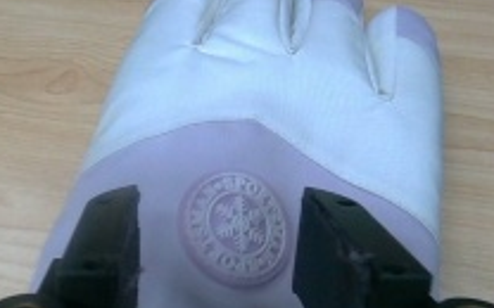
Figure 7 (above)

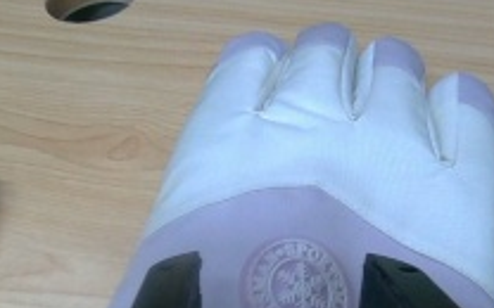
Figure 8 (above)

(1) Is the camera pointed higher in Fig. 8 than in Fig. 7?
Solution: Yes.
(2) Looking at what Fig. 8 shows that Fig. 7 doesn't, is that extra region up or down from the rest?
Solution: Up.
